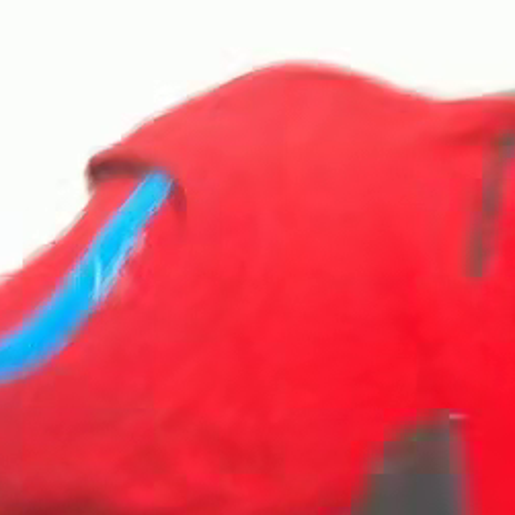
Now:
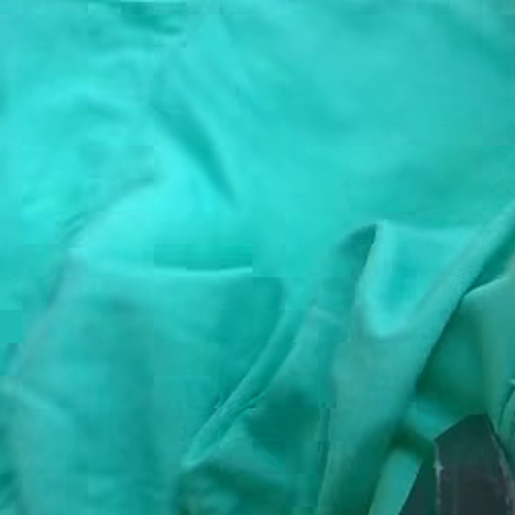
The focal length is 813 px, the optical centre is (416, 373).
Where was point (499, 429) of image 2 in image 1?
moved
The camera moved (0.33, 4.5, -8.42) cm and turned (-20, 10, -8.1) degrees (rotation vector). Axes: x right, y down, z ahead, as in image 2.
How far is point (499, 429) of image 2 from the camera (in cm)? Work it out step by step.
Match in image 1: it moved, so can't triangulate
Depth by eye: about 8.5 cm
